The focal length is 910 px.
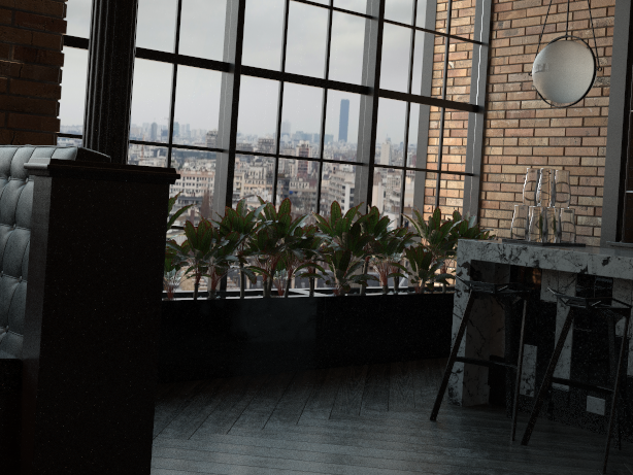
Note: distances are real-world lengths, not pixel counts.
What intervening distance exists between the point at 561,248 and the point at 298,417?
62.2 inches

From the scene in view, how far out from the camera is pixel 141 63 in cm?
545

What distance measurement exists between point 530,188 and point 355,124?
186 centimetres

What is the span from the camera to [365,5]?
6.56 meters

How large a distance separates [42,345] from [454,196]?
16.0 feet

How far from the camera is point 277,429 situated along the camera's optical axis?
428cm

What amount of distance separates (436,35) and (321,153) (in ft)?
4.89

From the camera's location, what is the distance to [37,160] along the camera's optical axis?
2916mm

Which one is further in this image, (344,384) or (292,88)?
(292,88)

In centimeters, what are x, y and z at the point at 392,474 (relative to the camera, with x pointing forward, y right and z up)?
(371, 30, -94)

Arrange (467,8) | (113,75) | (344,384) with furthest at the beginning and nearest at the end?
(467,8) → (344,384) → (113,75)

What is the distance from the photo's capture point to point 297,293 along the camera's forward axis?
587 cm

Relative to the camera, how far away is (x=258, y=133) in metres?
6.04

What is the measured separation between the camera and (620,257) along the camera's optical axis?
169 inches

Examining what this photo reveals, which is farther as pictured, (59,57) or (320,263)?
(320,263)

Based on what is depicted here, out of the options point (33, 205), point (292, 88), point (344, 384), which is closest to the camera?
point (33, 205)

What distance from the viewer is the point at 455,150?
287 inches

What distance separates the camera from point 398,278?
6.97 meters

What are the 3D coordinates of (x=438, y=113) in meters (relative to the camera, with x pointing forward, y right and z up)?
(7.14, 0.96, 0.97)

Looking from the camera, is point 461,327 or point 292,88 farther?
point 292,88

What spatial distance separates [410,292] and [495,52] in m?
2.13

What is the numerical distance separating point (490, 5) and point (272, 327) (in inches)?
136

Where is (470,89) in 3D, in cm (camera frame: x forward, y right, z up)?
(735, 125, 120)
